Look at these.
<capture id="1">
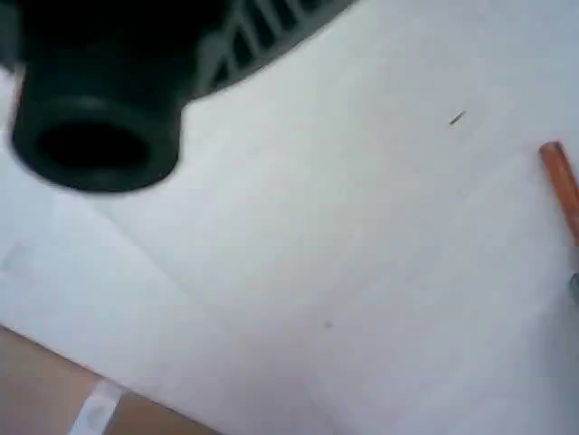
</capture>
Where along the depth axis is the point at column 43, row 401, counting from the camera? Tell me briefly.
Depth: 29 centimetres.
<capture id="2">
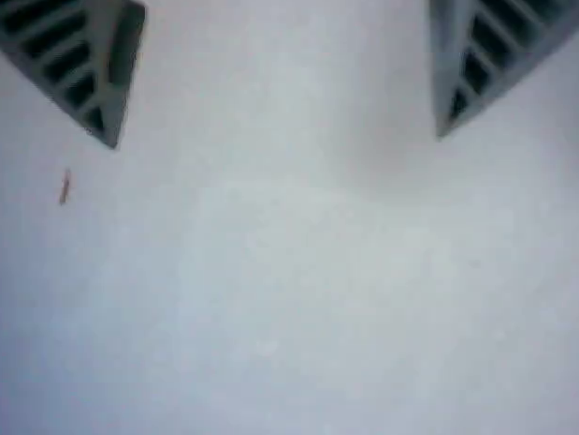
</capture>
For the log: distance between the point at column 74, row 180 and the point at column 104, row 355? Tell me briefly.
Estimated: 7 centimetres.
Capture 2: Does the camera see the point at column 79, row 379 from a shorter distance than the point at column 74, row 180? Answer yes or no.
yes
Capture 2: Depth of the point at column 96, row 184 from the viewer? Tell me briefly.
It's roughly 16 centimetres from the lens.
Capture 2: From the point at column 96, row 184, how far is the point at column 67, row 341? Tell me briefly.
About 6 centimetres apart.
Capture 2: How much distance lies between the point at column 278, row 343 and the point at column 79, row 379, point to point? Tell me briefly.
Close to 7 centimetres.
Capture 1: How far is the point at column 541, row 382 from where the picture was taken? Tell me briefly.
Looks like 34 centimetres.
